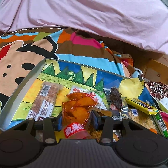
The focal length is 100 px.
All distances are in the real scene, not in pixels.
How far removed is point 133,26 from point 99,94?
16.52 inches

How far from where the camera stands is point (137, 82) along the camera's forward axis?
0.313 meters

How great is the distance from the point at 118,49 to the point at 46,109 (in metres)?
0.561

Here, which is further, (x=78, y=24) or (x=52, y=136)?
(x=78, y=24)

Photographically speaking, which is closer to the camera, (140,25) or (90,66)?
(90,66)

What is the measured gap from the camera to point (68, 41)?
34.5 centimetres

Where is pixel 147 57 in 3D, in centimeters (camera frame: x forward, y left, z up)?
(49.8, -40.9, 17.8)

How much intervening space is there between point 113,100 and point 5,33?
0.709 m

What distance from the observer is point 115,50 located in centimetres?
55.4

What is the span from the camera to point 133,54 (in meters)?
0.626

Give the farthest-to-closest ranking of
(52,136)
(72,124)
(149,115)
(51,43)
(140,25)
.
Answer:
1. (140,25)
2. (51,43)
3. (149,115)
4. (72,124)
5. (52,136)

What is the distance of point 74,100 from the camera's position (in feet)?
0.481

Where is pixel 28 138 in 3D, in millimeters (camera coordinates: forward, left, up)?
(52, 40, -39)

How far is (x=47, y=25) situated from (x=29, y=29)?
105 mm

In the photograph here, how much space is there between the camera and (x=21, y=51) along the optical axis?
0.839 ft

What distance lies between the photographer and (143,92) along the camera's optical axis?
0.929ft

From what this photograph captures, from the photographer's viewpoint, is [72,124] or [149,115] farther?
[149,115]

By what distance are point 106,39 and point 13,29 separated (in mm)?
603

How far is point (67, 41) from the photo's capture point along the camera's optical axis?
345 mm

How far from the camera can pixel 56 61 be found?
0.293m

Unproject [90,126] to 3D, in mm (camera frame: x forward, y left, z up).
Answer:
(127, -9, -60)

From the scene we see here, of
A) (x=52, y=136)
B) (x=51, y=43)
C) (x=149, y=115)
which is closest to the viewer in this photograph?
(x=52, y=136)

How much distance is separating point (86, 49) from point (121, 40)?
0.220 m
